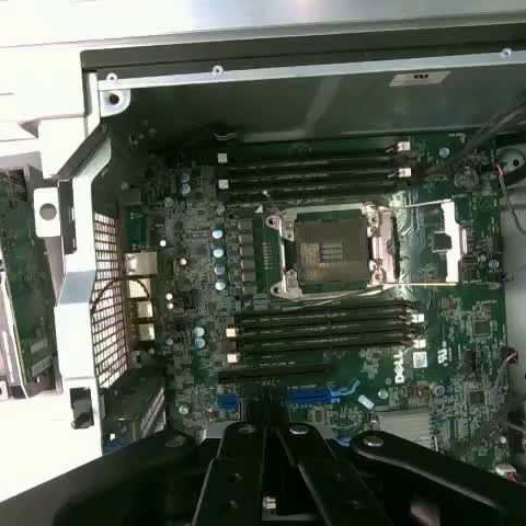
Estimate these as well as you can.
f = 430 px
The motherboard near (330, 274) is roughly 302 mm across.
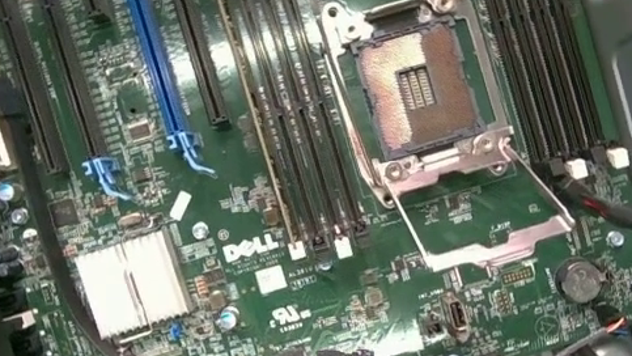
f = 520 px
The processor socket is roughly 48 mm across.
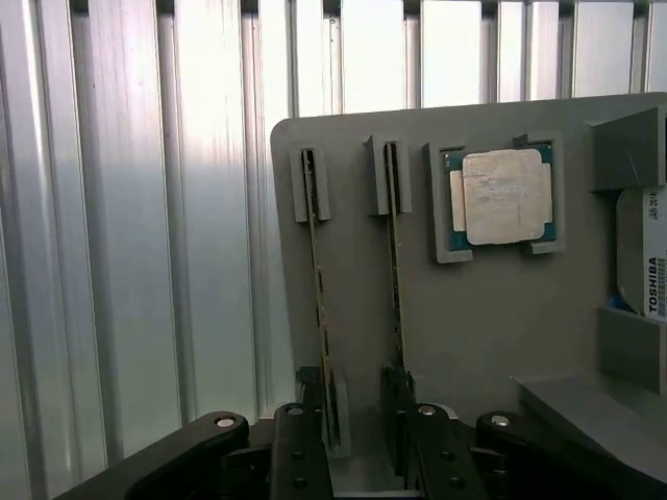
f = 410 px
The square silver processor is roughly 48 mm across.
